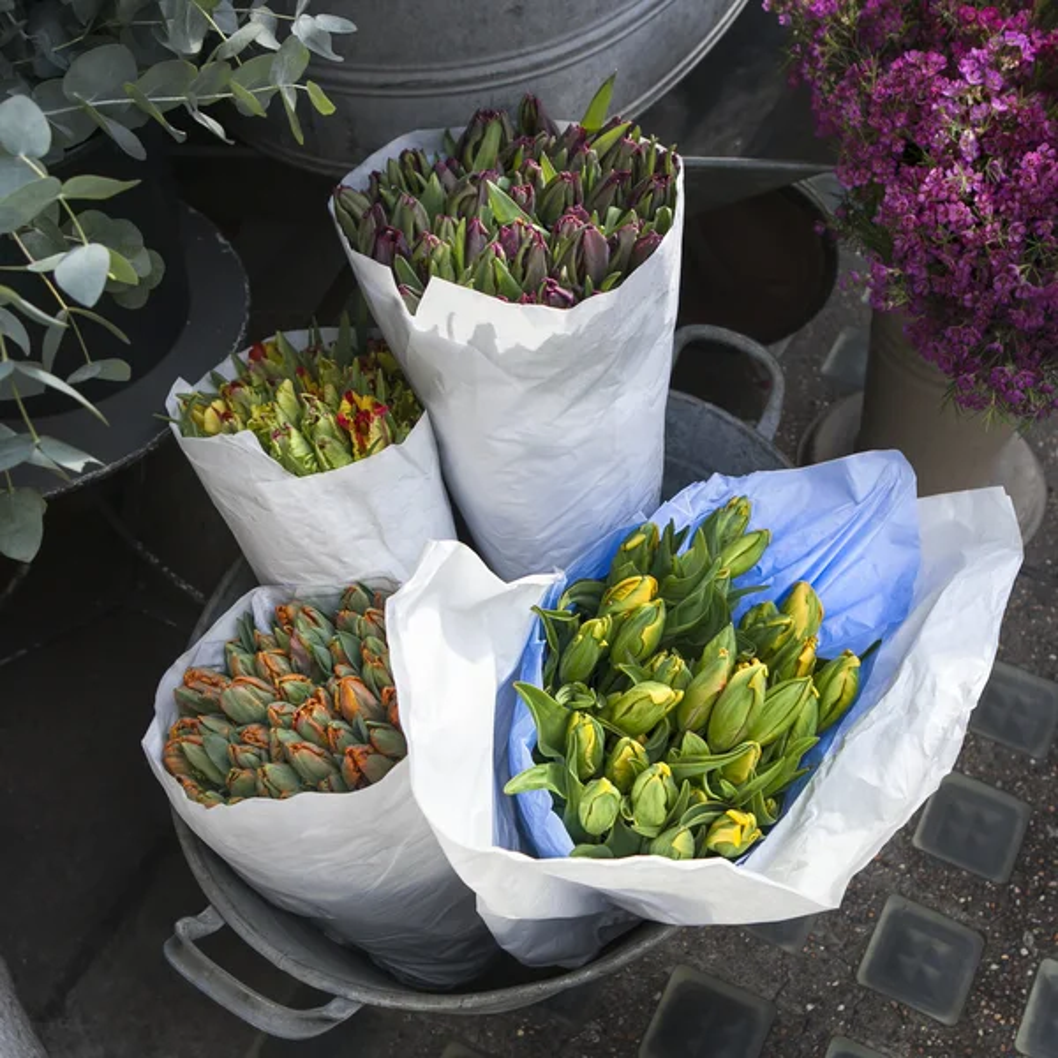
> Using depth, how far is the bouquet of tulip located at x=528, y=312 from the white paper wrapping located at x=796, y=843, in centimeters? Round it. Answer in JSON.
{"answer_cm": 36}
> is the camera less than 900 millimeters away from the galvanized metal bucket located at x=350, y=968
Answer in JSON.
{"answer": false}
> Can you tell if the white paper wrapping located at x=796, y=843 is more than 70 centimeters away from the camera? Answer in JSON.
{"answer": true}
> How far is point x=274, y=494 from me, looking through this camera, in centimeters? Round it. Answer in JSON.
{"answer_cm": 111}
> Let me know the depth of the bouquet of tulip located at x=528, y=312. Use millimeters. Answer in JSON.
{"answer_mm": 1056}
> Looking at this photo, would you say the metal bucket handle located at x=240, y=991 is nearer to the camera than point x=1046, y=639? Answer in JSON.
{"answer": true}
